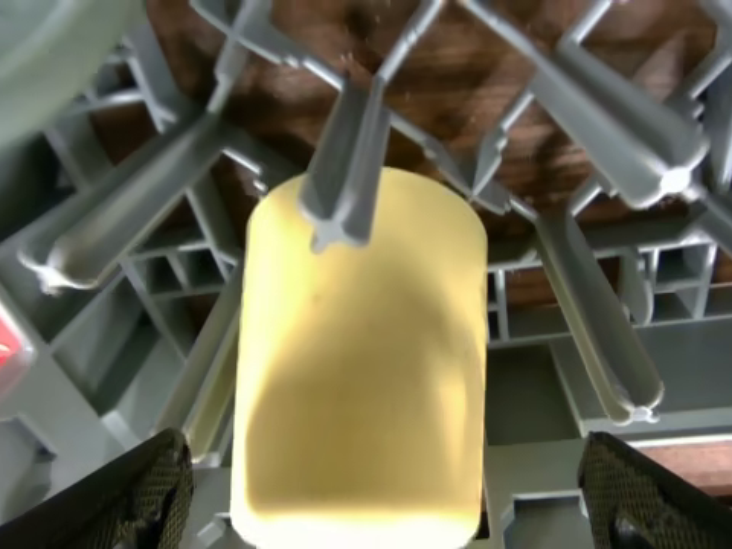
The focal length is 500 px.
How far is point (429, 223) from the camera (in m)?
0.125
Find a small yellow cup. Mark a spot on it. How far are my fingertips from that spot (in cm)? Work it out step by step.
Where the fingertips would meet: pixel (384, 454), depth ≈ 9.5 cm
Small yellow cup: pixel (359, 380), depth ≈ 10.7 cm
Forward = object depth - fingertip depth = 10.7 - 9.5 = 1.2 cm
Right of the fingertips ≈ -0.6 cm
Down from the fingertips ≈ -1.2 cm
Straight-line distance = √(forward² + right² + down²) = √(1.2² + (-0.6)² + (-1.2)²) = 1.8 cm
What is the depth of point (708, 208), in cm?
15.4
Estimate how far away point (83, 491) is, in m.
0.067
